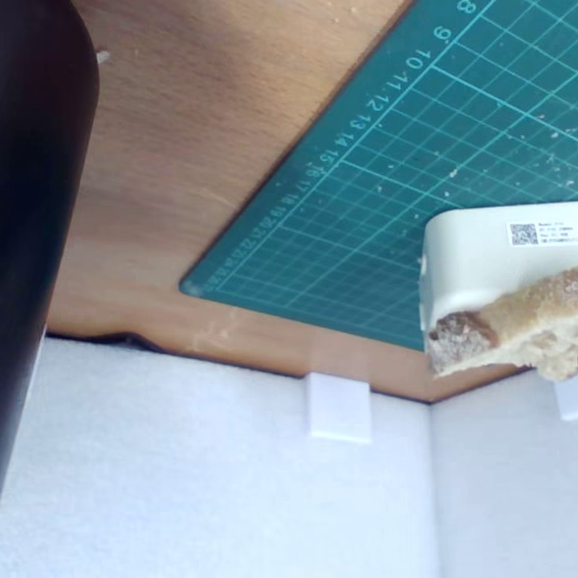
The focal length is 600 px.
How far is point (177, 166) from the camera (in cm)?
32.4
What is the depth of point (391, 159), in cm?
31.1
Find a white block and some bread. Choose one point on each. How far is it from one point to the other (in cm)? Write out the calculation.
White block: at (335, 394), depth ≈ 63.2 cm
Bread: at (503, 335), depth ≈ 31.0 cm
Offset across the image ≈ 10.8 cm
Depth offset = 63.2 - 31.0 = 32.2 cm
Total distance = √(offset across the image² + depth offset²) = √(10.8² + 32.2²) = 34.0 cm
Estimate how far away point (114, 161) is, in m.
0.323
